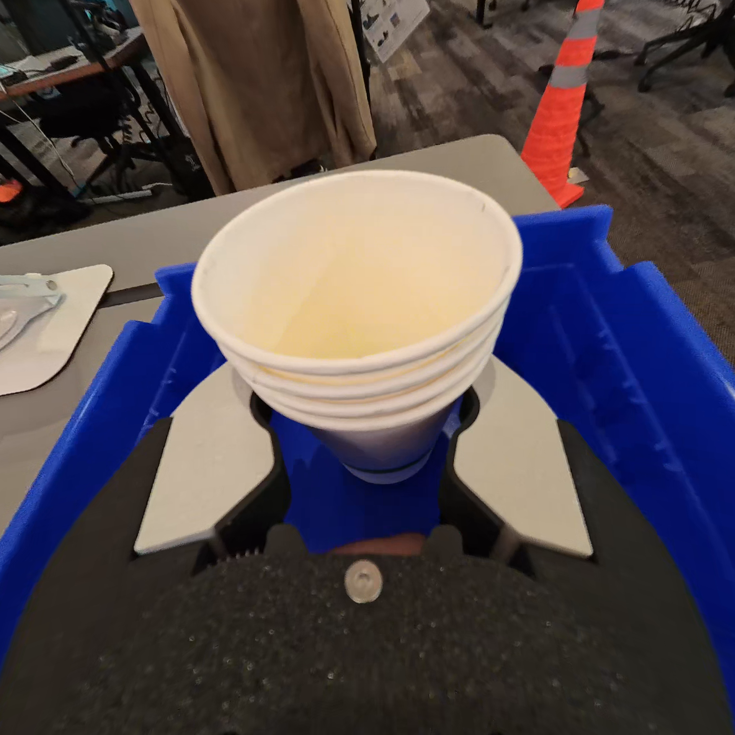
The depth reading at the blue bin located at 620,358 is one hundred seventeen millimetres.
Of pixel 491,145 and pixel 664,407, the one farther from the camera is pixel 491,145.
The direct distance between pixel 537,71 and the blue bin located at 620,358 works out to three thousand eighty-five millimetres.
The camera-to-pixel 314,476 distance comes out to one hundred ninety millimetres.
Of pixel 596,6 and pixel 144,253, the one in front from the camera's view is pixel 144,253.
